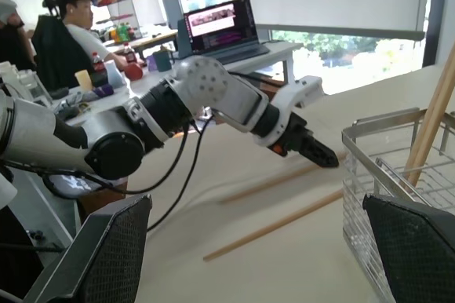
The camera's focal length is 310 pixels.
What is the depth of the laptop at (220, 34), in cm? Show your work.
True size: about 25.8 cm
Opposite edges: (190, 42), (255, 25)
Size in pixels = sqrt((255 - 190)^2 + (42 - 25)^2) = 67 px
Depth = focal length * true size / size in pixels = 310 * 25.8 / 67 = 119.4 cm
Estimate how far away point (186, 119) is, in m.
0.391
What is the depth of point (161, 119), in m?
0.379
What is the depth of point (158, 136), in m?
0.382
